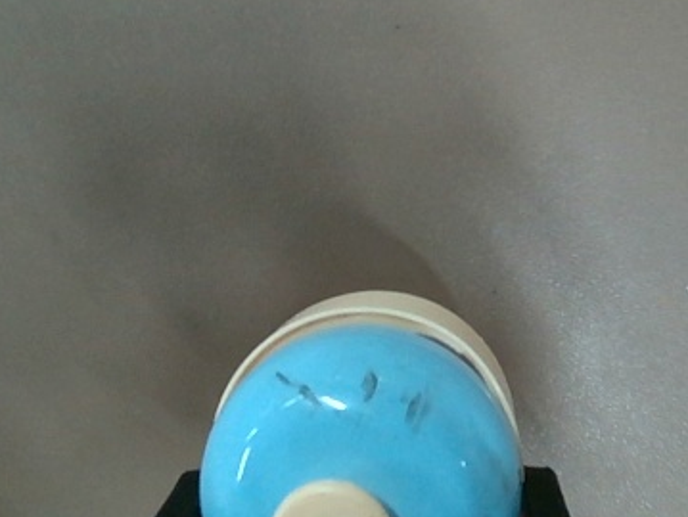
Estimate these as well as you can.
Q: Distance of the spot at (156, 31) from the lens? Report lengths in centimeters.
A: Roughly 19.2 cm from the viewpoint.
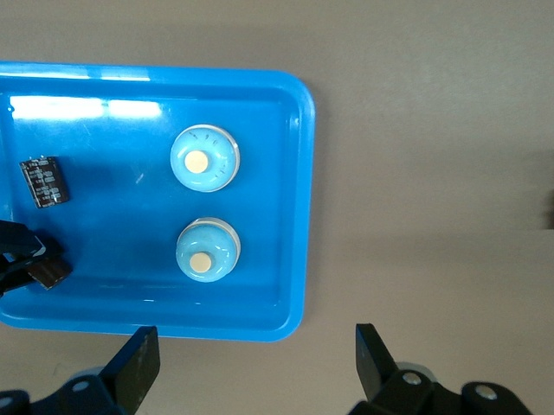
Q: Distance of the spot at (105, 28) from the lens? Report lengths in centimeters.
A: Roughly 30.6 cm from the viewpoint.
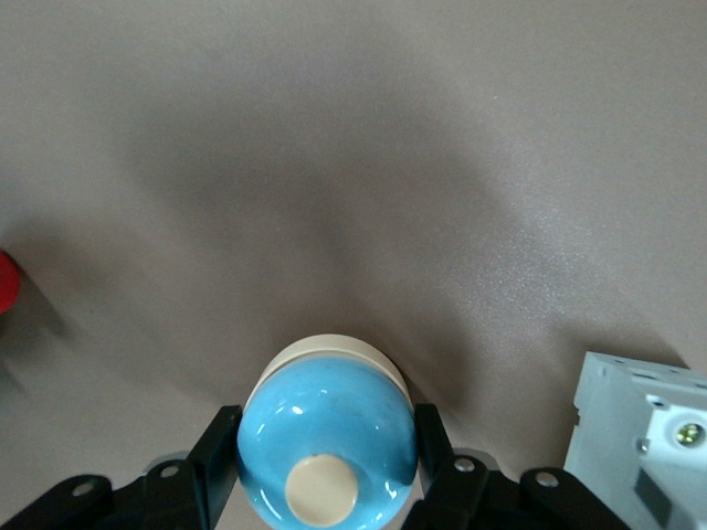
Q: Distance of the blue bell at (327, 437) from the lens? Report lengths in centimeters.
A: Roughly 12.0 cm from the viewpoint.
